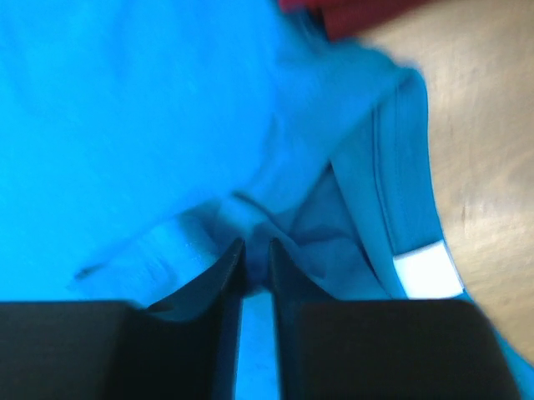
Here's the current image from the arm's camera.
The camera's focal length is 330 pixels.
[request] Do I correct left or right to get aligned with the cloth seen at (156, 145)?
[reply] left
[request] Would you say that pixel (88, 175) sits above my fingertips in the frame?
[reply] yes
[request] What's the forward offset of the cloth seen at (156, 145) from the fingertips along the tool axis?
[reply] 4.8 cm
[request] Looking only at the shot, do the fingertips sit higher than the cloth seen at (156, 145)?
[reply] no
